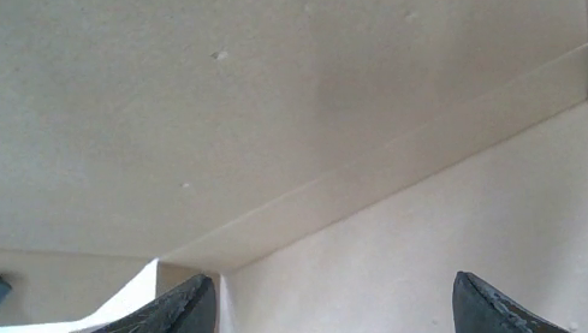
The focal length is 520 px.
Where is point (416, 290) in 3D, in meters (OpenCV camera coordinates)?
(0.070, 0.070, 0.285)

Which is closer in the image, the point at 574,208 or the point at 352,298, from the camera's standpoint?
the point at 574,208

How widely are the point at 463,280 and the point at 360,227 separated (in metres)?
0.17

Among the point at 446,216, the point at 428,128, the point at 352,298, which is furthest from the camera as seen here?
the point at 352,298

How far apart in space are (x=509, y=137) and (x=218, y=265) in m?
0.19

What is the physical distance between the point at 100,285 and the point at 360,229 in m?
0.15

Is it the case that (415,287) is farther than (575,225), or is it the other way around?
(415,287)

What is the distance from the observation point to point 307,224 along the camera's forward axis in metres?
0.30

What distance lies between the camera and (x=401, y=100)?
19.5cm

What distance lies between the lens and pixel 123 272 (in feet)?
0.94

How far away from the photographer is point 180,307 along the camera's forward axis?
117 millimetres

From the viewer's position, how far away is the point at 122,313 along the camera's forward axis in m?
0.40

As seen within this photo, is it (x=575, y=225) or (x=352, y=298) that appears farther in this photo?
(x=352, y=298)

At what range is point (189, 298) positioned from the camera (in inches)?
4.83

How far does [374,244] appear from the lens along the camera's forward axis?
30.2 centimetres

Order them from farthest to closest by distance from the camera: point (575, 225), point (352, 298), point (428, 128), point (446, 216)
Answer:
point (352, 298) → point (446, 216) → point (575, 225) → point (428, 128)

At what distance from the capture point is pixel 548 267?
24.9 centimetres

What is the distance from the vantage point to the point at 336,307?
1.017ft

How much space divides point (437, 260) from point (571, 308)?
2.88 inches

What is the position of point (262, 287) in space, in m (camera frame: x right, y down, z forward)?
(-0.020, 0.080, 0.341)

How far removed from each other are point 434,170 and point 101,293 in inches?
7.80

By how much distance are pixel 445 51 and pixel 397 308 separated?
0.17 metres

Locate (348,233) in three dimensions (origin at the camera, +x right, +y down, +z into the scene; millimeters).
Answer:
(33, 41, 311)
